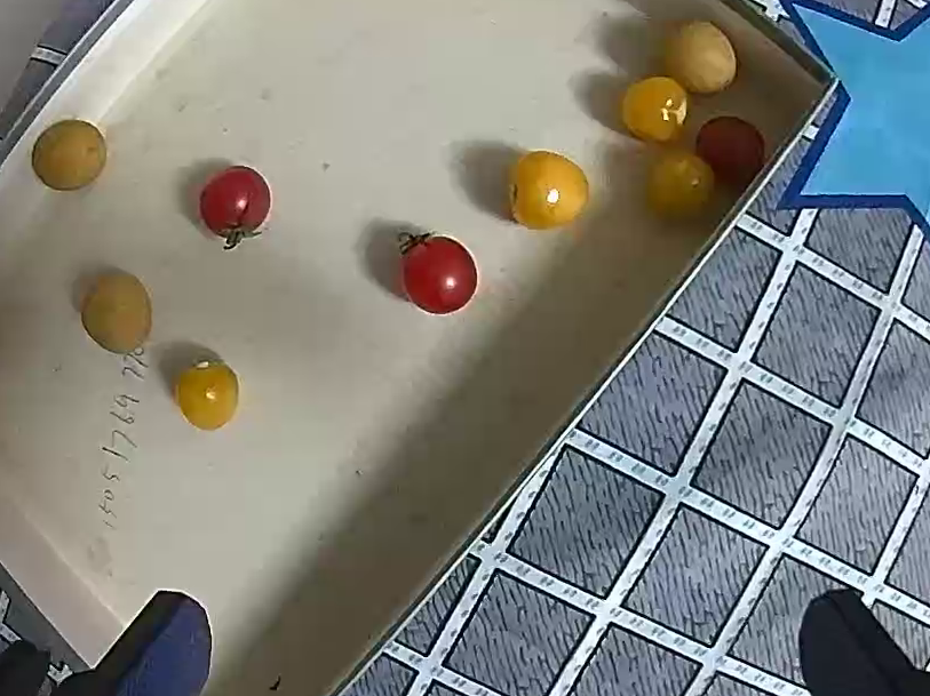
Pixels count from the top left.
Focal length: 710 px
Prompt: If someone named the wrong side of the yellow cherry tomato at 548,193 for the blue star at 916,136 from the camera's view, which side would the error say: right or left?
1: right
2: left
Response: 2

Prompt: To guard the yellow cherry tomato at 548,193 against a sideways collision with the blue star, on which side of the yellow cherry tomato at 548,193 should a bumper go, right or left?
1: left
2: right
Response: 2

Prompt: When a scanner sweeps this picture from top to bottom, does it reach the blue star later than the tan round fruit at 116,312?
1: yes
2: no
Response: 2

Prompt: If the photo is revealed on screen with an upward wipe, which of the blue star or the tan round fruit at 116,312 shows up first?
1: the blue star
2: the tan round fruit
Response: 2

